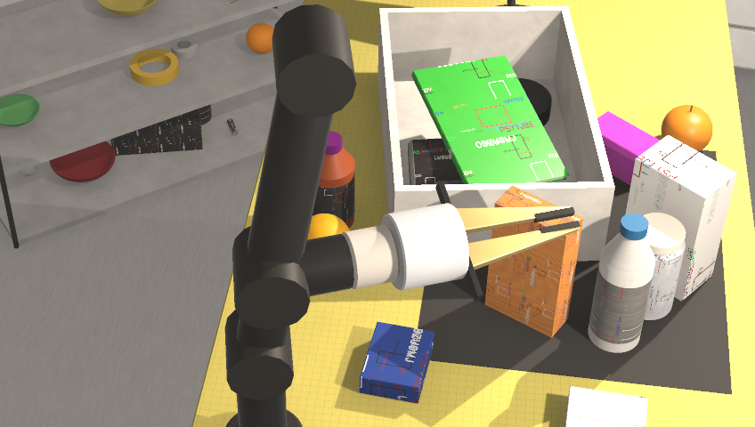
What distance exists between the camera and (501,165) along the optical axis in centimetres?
175.6

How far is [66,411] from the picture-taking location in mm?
2753

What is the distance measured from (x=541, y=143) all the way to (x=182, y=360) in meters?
1.280

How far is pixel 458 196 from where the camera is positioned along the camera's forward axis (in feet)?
5.513

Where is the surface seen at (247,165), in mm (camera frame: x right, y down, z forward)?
(-300, -112, 3308)

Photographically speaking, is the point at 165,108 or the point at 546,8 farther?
the point at 165,108

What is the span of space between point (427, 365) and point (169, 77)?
1708mm

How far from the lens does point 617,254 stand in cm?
156.7

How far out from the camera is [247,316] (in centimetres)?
124.7

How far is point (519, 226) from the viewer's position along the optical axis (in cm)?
159.0

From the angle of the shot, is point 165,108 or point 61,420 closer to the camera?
point 61,420

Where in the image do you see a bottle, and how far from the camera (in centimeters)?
(622, 287), 157.9 centimeters

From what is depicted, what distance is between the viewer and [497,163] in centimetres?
175.6

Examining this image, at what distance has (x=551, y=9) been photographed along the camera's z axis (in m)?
1.957

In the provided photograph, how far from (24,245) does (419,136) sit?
4.702 feet

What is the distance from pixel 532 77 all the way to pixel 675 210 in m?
0.447

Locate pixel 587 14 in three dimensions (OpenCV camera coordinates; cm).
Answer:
(31.8, -30.1, 216.2)
